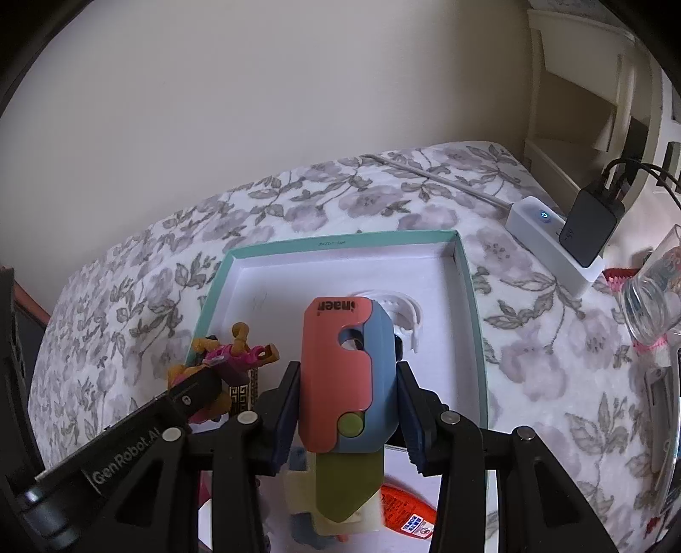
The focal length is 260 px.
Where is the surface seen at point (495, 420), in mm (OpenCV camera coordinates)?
(107, 86, 150)

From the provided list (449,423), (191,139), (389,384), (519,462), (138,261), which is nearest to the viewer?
(519,462)

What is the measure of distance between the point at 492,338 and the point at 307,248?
0.186 m

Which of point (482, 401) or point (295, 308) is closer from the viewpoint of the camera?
point (482, 401)

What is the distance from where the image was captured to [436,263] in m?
0.230

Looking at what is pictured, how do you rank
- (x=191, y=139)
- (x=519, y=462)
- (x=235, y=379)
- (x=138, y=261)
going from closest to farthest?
(x=519, y=462) < (x=235, y=379) < (x=191, y=139) < (x=138, y=261)

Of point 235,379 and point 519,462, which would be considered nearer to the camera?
point 519,462

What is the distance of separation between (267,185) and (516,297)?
376 millimetres

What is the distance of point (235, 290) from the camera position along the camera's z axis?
263 millimetres

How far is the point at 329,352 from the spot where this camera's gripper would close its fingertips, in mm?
27

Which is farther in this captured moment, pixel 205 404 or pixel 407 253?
pixel 407 253

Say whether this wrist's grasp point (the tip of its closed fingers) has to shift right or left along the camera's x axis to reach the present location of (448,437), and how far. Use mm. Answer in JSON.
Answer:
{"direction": "right", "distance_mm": 31}

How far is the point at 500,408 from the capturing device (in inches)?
6.04

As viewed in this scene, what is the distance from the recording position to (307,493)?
0.099 metres

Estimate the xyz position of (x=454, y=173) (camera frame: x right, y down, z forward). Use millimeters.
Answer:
(149, -172, 306)

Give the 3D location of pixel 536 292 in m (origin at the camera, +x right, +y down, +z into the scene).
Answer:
(0.175, -0.007, 0.193)

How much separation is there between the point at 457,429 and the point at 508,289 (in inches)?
7.11

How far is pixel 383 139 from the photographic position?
1.215ft

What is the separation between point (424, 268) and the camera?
0.230 m

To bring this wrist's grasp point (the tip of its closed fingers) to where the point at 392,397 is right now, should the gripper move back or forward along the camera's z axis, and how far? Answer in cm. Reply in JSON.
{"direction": "back", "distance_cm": 2.8}

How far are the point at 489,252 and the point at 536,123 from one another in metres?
0.347

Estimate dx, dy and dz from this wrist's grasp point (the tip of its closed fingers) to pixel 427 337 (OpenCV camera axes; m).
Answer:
(0.063, -0.008, 0.065)

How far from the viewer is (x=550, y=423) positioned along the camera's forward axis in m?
0.135

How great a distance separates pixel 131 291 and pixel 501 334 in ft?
1.636

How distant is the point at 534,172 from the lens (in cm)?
35.3

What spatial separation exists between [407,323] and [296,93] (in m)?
0.371

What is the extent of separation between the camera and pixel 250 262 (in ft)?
0.886
